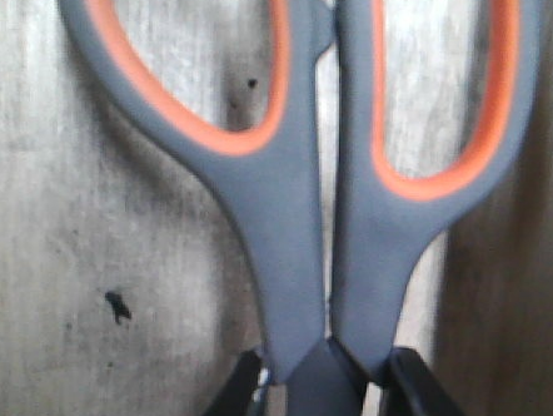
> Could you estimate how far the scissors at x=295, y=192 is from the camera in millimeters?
106 mm
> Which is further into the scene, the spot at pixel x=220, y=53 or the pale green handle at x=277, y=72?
pale green handle not found
